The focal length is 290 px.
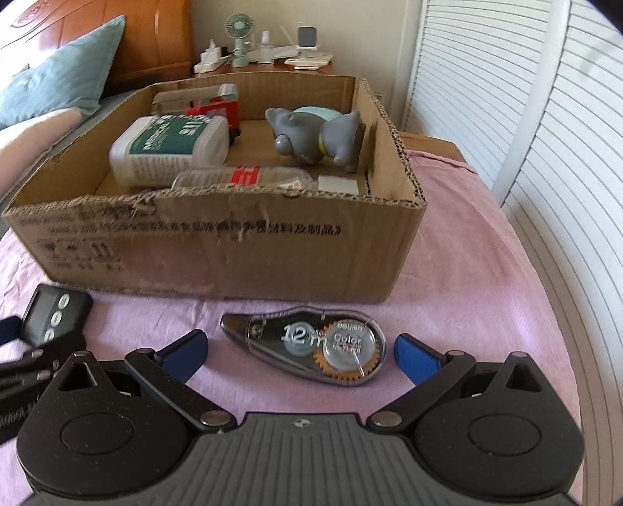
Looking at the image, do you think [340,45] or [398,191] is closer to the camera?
[398,191]

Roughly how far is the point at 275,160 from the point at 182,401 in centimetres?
22.0

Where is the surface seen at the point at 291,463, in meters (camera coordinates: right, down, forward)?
(-0.002, 0.036, 0.045)

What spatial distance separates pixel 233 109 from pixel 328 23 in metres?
0.989

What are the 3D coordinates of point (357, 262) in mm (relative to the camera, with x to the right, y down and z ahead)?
(26, -2, 134)

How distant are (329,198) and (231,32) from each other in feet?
3.271

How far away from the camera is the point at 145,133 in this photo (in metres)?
0.185

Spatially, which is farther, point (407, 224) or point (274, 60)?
point (274, 60)

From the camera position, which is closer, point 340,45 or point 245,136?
point 245,136

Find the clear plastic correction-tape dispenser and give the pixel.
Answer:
(311, 346)

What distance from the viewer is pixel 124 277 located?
0.496 ft

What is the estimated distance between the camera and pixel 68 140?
54.5 centimetres

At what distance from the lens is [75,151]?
6.82 inches

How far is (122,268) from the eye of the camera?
0.478 feet

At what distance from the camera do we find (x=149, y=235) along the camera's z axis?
124 millimetres

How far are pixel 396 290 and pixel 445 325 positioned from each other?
3.8cm

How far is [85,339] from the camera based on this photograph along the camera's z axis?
14.4 cm

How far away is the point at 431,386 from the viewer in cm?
6.9
